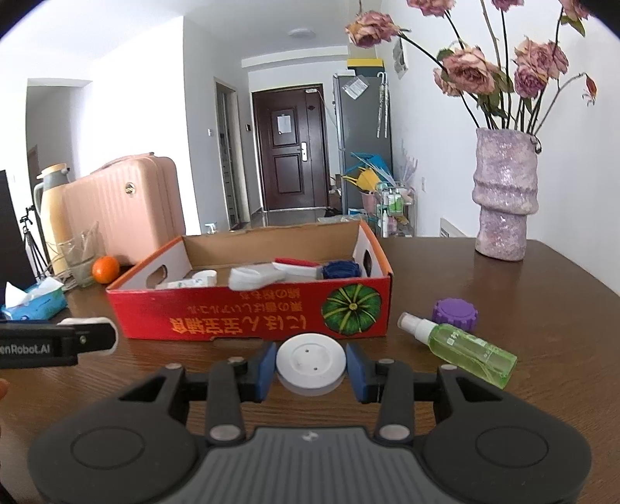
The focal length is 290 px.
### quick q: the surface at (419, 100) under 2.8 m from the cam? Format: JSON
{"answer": true}

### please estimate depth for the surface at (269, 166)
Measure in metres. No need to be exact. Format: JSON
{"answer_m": 4.6}

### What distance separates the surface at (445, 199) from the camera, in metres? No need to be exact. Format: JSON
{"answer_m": 1.4}

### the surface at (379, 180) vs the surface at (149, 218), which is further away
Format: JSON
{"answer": "surface at (379, 180)"}

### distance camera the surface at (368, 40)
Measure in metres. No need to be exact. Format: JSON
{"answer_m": 0.3}

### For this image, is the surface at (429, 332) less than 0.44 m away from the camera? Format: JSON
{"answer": true}

